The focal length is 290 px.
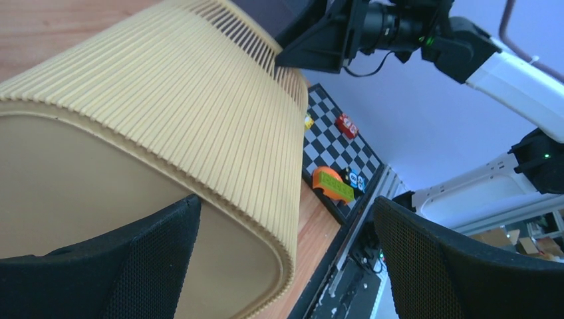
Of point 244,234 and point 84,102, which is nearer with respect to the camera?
point 84,102

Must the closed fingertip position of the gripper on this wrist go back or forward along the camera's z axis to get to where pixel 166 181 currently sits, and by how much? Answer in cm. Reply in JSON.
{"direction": "back", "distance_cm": 2.2}

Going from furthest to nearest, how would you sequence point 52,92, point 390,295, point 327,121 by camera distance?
1. point 327,121
2. point 390,295
3. point 52,92

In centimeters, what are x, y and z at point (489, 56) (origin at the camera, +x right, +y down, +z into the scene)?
(25.3, -13.3, 35.4)

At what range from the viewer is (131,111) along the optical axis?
0.12 meters

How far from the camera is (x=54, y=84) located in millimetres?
113

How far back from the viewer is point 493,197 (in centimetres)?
48.5

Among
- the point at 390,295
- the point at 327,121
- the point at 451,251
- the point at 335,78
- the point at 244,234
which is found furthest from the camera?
the point at 335,78

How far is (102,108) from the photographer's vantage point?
11.5 centimetres

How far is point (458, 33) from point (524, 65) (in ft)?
0.32

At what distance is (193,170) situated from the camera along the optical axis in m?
0.13

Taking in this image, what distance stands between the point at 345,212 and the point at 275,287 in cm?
50.0

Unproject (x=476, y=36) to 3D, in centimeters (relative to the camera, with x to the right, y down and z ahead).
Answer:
(23.0, -15.2, 34.4)

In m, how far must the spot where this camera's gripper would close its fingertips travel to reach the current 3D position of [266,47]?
0.24

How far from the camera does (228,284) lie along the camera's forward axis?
0.17 metres

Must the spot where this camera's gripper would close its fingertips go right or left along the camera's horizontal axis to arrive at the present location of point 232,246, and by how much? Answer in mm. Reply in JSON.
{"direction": "left", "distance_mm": 28}

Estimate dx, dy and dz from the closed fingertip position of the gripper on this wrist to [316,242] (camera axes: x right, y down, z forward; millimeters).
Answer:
(61, 142, 429)

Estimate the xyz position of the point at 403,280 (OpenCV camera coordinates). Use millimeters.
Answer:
(44, 44, 107)

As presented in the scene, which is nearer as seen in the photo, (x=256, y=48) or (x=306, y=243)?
(x=256, y=48)

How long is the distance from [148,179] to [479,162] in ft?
2.95

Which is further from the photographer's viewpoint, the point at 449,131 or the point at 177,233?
the point at 449,131

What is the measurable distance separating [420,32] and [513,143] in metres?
0.56

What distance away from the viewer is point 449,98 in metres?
0.76

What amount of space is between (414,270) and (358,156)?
2.352ft

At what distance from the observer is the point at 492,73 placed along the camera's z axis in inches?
14.40

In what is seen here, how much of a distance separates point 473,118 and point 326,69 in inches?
23.39

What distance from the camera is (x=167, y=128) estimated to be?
0.13 metres
